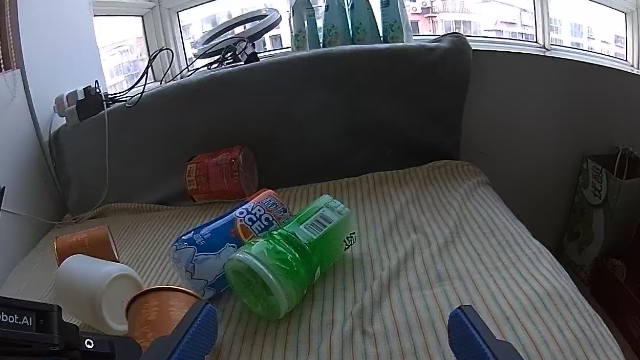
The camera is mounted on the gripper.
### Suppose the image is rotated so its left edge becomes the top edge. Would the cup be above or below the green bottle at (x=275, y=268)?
above

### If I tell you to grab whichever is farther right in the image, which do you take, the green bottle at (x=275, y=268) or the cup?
the green bottle

